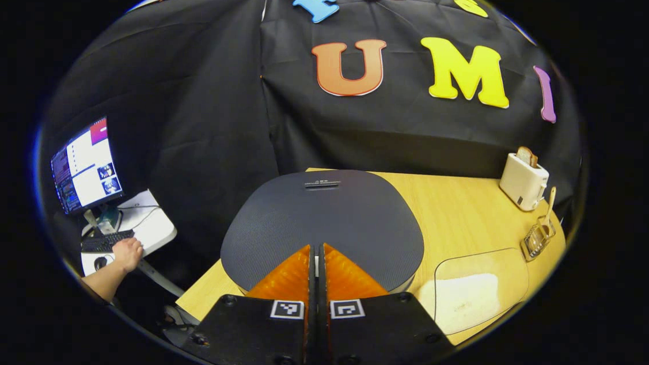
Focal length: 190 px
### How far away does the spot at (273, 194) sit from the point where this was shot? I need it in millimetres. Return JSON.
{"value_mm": 224}

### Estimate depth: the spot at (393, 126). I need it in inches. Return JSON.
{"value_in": 23.5}

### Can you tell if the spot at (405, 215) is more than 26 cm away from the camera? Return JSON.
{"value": false}

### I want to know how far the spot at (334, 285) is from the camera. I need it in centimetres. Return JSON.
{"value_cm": 9.1}

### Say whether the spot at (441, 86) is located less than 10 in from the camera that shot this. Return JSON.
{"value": false}

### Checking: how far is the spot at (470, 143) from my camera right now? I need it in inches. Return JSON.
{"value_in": 19.4}

